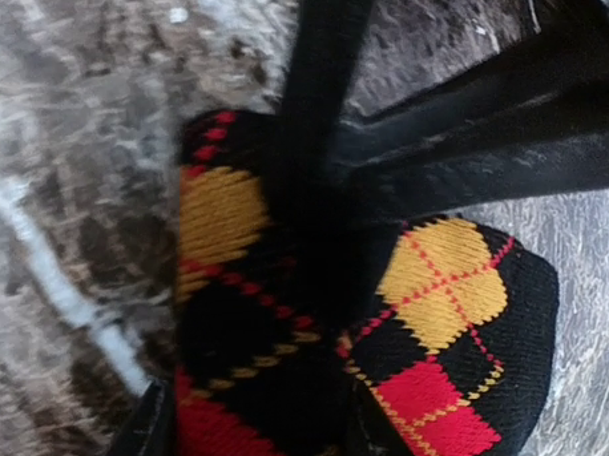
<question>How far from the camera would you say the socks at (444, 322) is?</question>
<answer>105 millimeters</answer>
